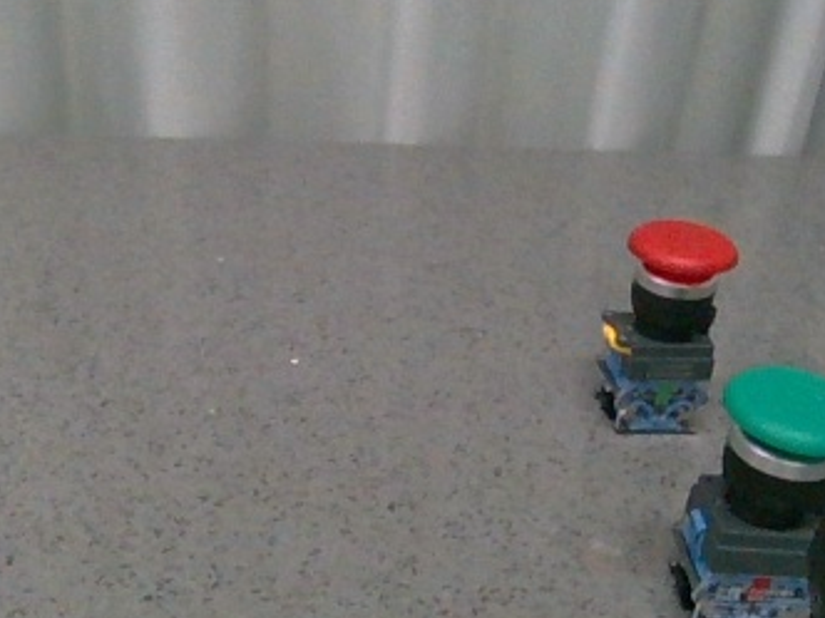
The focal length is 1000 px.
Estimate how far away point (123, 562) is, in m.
0.306
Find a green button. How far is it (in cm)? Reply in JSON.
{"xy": [793, 410], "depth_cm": 25.5}
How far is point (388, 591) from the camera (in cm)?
29.8
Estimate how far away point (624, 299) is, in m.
0.471
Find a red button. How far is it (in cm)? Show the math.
Pixel: (682, 254)
Opposite edges: (632, 251), (736, 251)
Size in pixels = 736 − 632 = 104 px
True size ≈ 3.6 cm
Distance = focal length × true size ÷ size in pixels = 1000 × 3.6 ÷ 104 = 34.6 cm
